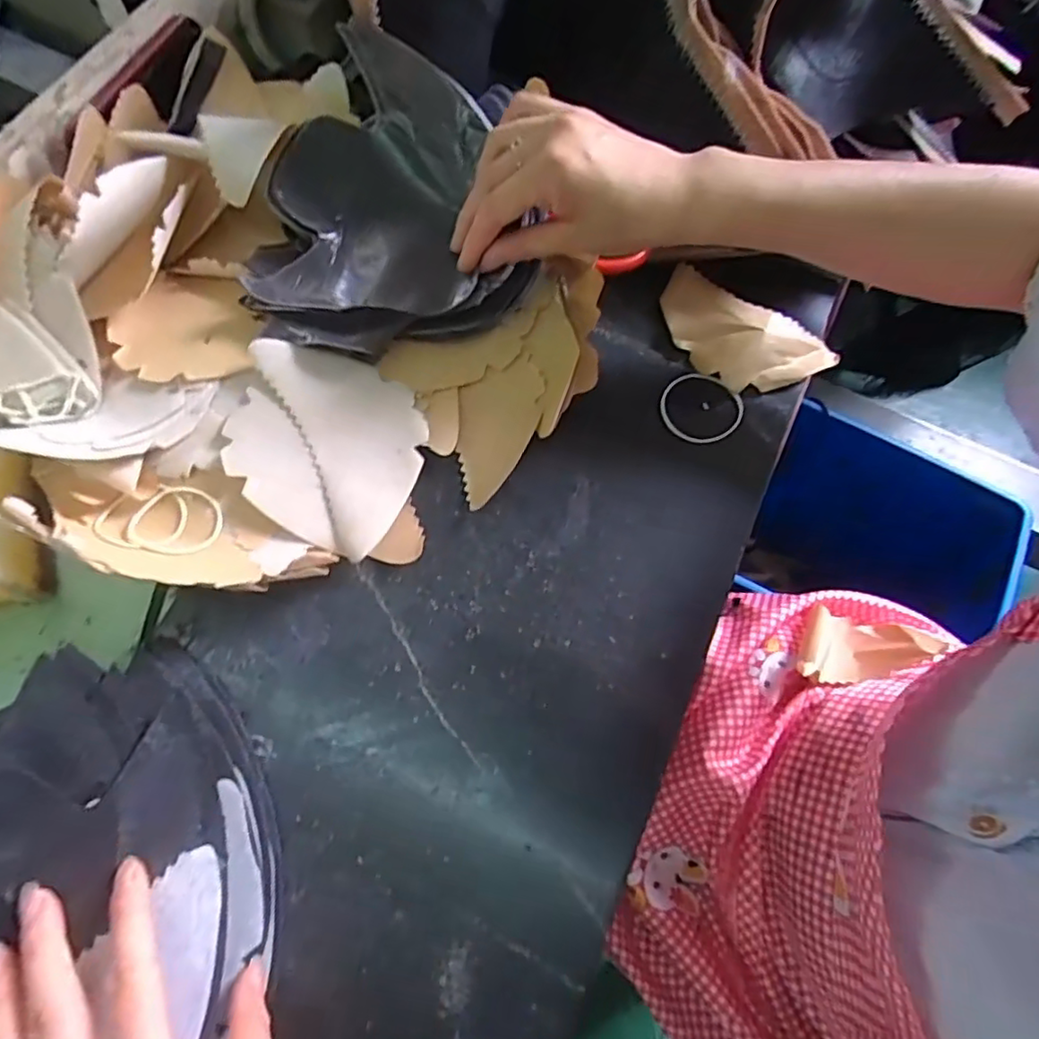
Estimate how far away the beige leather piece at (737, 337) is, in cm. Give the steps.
Edge pixels: (668, 281), (834, 366)
Actual size ~ 13.2 cm
Size in pixels = sqrt((834 - 668)**2 + (366 - 281)**2) = 186 px
Focal length ~ 640 px
Distance from the camera = focal length * actual size / size in pixels = 640 * 13.2 / 186 = 45.4 cm
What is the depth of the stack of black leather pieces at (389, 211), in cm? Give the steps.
Edge pixels: (370, 26), (370, 362)
Actual size ~ 20.9 cm
Size in pixels = 362 - 26 = 336 px
Distance from the camera = focal length * actual size / size in pixels = 640 * 20.9 / 336 = 39.8 cm
